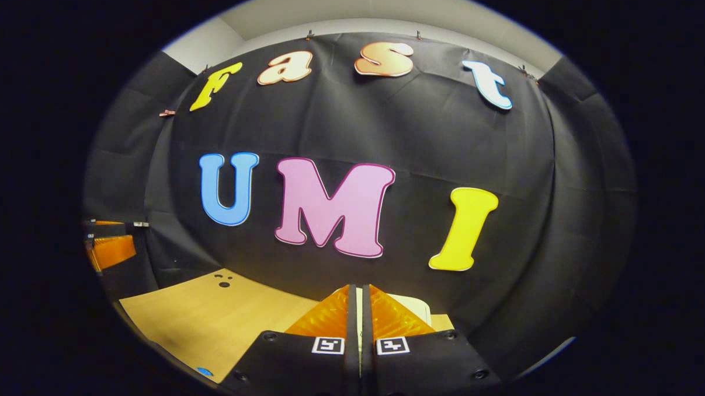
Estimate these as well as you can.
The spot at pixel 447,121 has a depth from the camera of 44.8 centimeters.
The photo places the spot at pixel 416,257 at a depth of 51.0 centimeters.
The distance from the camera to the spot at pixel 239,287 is 61.8 centimeters.
